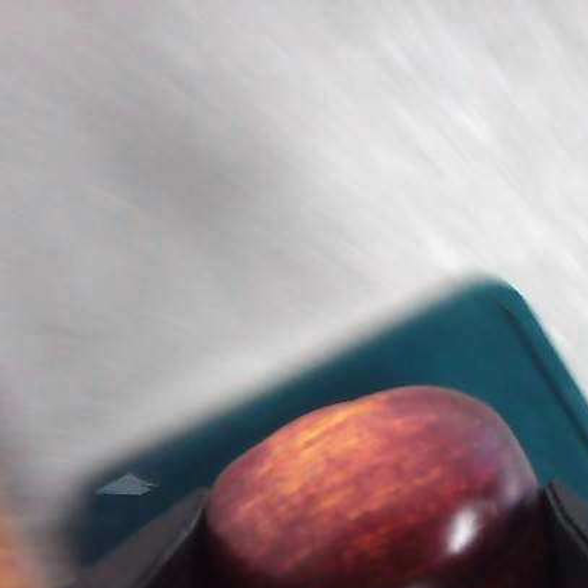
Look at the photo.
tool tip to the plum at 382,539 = 3 cm
